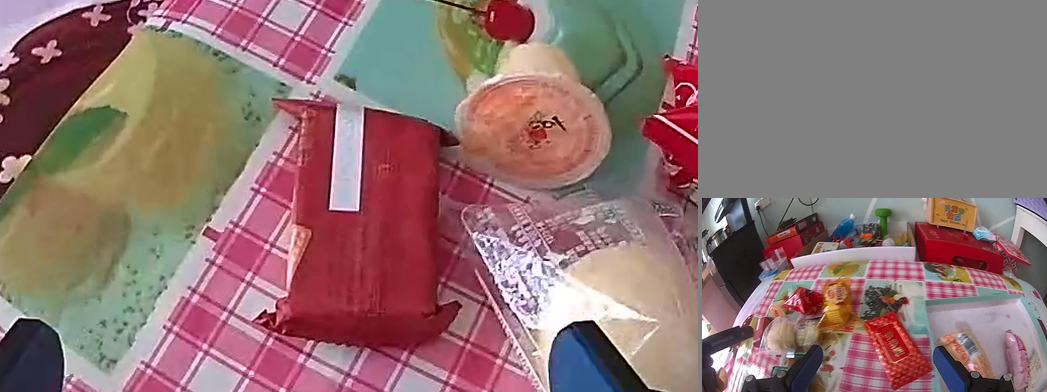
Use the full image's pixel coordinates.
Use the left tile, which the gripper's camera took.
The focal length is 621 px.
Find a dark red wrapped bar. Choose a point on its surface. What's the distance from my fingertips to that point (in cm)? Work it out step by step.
Where the fingertips would meet: pixel (301, 316), depth ≈ 13.1 cm
Dark red wrapped bar: pixel (361, 229), depth ≈ 16.6 cm
Forward = object depth - fingertip depth = 16.6 - 13.1 = 3.5 cm
Right of the fingertips ≈ 1.6 cm
Down from the fingertips ≈ -1.5 cm
Distance = sqrt(forward^2 + right^2 + down^2) = sqrt(3.5^2 + 1.6^2 + (-1.5)^2) = 4.1 cm
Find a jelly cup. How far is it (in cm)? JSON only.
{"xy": [534, 131], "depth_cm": 18.1}
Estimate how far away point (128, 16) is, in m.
0.233
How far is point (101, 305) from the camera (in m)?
0.184
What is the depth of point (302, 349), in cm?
17.6
